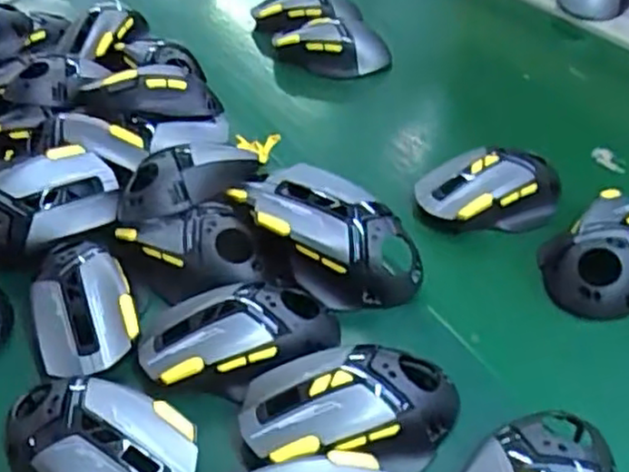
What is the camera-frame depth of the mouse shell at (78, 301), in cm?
43.3
